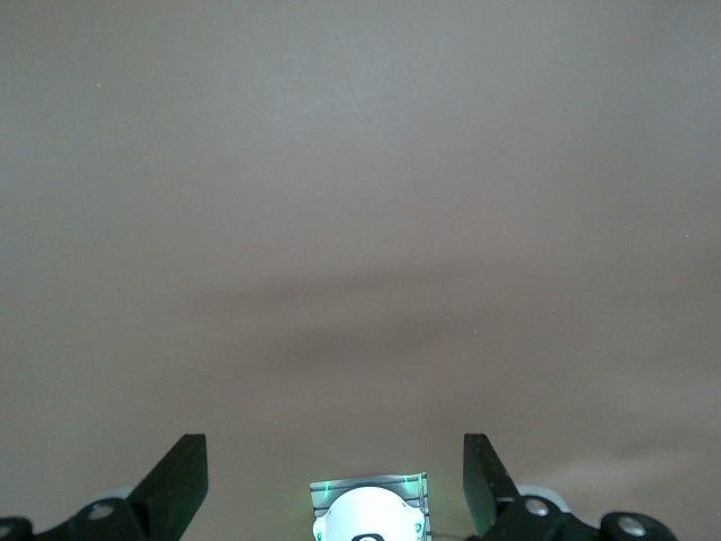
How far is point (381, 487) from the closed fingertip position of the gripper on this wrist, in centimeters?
63.8

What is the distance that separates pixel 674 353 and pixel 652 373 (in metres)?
0.04

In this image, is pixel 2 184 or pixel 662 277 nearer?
pixel 2 184

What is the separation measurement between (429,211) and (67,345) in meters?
0.57

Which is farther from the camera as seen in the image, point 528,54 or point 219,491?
point 219,491

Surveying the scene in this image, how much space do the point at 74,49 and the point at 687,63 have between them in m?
0.80

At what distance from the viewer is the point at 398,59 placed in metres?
0.57

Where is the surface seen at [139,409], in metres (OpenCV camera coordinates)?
(-0.353, 0.211, 0.680)

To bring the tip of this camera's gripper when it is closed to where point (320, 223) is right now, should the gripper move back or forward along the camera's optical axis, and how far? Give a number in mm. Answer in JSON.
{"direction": "forward", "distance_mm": 451}

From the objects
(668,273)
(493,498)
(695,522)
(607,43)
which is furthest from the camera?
(695,522)

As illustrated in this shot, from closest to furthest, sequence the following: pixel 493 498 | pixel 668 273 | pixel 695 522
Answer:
pixel 493 498
pixel 668 273
pixel 695 522

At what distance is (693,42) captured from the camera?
572mm

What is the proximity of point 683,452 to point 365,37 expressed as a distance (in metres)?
0.82

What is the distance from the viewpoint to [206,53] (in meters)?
0.56

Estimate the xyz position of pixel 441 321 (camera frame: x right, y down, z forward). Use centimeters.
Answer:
(11.6, 7.0, 65.8)

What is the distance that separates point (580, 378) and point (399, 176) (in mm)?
429

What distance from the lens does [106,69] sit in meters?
0.56

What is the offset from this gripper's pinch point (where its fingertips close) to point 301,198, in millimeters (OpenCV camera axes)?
(-77, -168, 442)

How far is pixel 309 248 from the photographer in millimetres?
624

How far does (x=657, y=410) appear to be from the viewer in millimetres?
707

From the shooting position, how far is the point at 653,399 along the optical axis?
0.70 meters

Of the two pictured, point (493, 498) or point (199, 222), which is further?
point (199, 222)

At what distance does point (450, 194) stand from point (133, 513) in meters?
0.56

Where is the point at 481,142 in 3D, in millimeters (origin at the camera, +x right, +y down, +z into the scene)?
(161, -182, 595)

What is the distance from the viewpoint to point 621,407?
2.308 ft

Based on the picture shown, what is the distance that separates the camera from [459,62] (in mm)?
569

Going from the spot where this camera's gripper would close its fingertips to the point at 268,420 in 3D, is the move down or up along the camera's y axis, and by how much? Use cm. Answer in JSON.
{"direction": "down", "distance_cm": 16.9}
